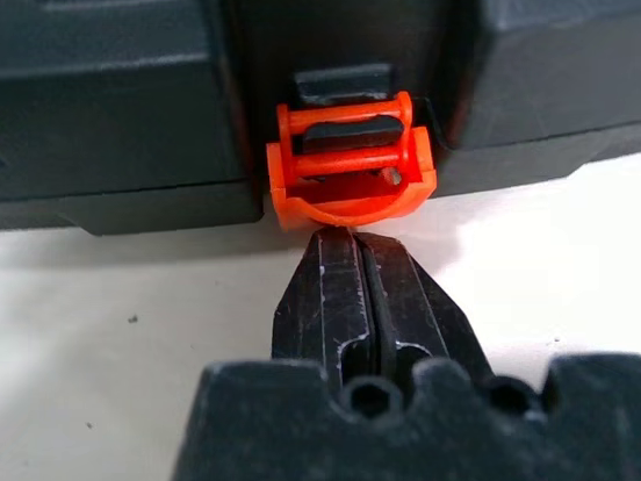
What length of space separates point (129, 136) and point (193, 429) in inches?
1.58

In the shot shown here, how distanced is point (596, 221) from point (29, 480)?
0.133 metres

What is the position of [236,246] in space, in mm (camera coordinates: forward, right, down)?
(106, -19, 1)

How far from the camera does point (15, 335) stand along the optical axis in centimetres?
10.1

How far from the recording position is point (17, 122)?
60 millimetres

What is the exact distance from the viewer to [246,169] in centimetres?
8.1

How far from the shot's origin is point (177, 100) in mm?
60

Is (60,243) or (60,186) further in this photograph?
(60,243)

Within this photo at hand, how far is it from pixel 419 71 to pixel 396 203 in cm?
2.4

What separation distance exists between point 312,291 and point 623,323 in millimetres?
72

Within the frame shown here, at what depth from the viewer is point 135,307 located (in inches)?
4.03

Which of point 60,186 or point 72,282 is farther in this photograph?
point 72,282

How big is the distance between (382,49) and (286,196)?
29 mm

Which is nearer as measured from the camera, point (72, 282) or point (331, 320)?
point (331, 320)

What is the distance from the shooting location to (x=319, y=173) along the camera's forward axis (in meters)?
0.082

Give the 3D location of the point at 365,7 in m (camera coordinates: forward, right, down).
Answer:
(0.060, 0.006, -0.031)

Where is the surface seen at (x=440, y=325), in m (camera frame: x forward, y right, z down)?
(0.069, 0.018, 0.013)

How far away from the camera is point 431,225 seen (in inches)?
4.26

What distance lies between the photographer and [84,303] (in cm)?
10.3

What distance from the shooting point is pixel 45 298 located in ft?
0.340

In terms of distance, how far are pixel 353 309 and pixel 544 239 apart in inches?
2.42
